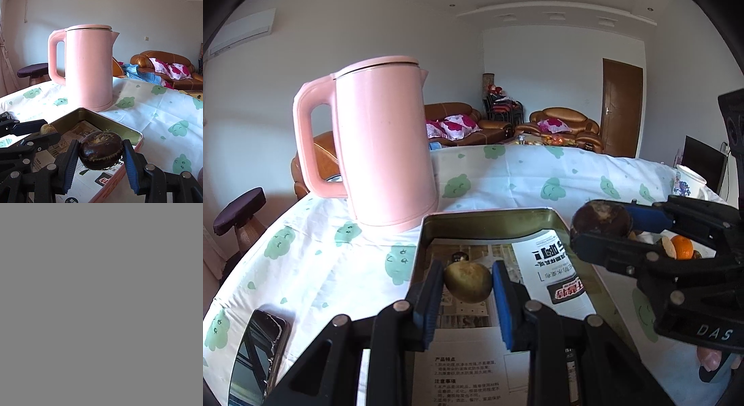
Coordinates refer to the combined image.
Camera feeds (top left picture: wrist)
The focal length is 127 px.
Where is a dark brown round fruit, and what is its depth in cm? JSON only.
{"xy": [100, 152], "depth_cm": 9.7}
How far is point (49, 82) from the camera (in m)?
0.472
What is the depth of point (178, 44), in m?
2.641
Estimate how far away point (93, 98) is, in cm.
33.3
